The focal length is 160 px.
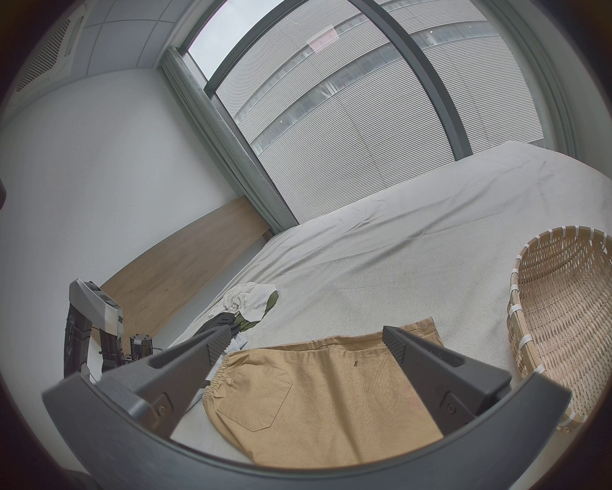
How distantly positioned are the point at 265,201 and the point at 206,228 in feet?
1.735

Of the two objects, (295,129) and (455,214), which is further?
(295,129)

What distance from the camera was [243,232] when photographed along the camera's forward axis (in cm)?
129.1

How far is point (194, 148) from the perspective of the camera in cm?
119.2

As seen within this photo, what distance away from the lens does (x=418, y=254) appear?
0.342m

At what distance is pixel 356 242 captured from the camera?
0.562 meters

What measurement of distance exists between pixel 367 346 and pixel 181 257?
109.1 cm

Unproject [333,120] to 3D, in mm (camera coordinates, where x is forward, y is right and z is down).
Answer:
(955, 195, -854)

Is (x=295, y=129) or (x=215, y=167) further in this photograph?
(x=215, y=167)

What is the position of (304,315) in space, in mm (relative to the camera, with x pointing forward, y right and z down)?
(403, 0, 178)

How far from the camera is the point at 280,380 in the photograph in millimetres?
246

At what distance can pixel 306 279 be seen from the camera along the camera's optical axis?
54.7cm

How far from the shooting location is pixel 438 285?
0.813 ft

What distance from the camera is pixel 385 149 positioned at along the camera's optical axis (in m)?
0.922

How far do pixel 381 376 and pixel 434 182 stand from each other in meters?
0.800

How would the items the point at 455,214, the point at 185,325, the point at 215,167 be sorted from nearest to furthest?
1. the point at 455,214
2. the point at 185,325
3. the point at 215,167

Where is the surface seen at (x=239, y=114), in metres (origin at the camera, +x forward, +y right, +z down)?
(1.170, -0.581, -1.172)

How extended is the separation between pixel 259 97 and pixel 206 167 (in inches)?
29.71

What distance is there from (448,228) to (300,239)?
74.1 centimetres

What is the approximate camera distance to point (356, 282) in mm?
396

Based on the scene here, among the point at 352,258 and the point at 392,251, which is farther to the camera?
the point at 352,258

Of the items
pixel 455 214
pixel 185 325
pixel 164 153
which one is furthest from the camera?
pixel 164 153

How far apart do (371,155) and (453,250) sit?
0.943 metres
